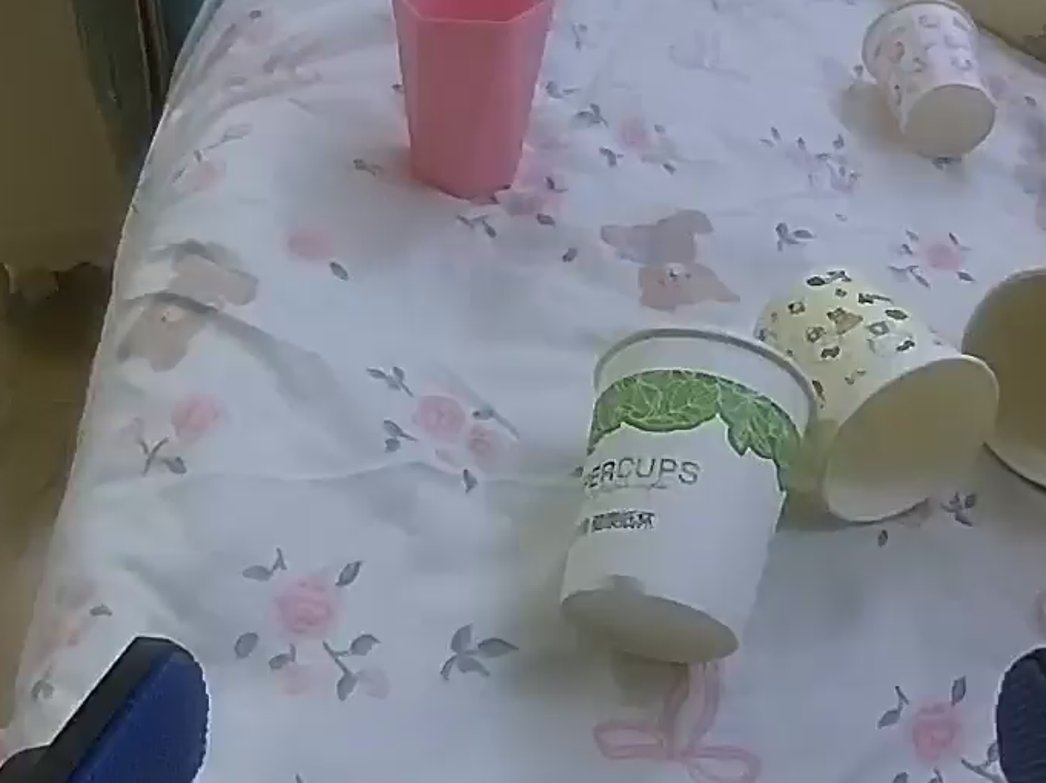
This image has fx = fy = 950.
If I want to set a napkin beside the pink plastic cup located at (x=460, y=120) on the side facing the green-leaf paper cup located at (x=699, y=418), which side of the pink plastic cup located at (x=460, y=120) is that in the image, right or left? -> right
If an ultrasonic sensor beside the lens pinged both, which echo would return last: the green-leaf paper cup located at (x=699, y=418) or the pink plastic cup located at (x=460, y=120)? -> the pink plastic cup
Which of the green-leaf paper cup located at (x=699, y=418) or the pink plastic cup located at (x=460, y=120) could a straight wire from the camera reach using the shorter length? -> the green-leaf paper cup
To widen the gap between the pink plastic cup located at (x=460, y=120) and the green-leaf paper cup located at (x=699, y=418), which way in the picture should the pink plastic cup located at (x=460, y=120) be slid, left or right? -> left
